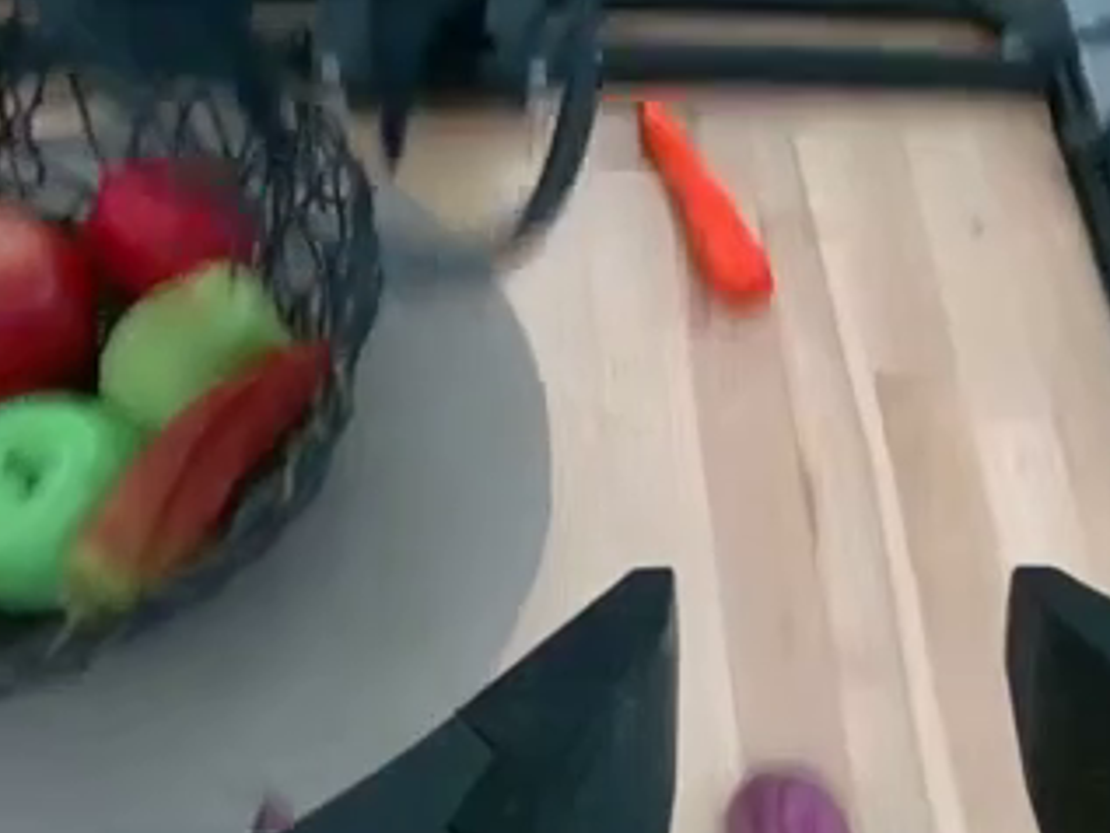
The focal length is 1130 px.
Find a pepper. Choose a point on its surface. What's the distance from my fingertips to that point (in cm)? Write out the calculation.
Where the fingertips would meet: pixel (826, 640), depth: about 10.9 cm
Pepper: pixel (159, 519), depth: about 39.5 cm
Ahead = object depth - fingertip depth = 39.5 - 10.9 = 28.6 cm
Right of the fingertips: about -20.8 cm
Down from the fingertips: about 0.6 cm
Straight-line distance = sqrt(ahead^2 + right^2 + down^2) = sqrt(28.6^2 + (-20.8)^2 + 0.6^2) = 35.4 cm
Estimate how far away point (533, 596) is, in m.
0.501
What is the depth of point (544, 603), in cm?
50.0
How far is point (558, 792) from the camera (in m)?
0.066
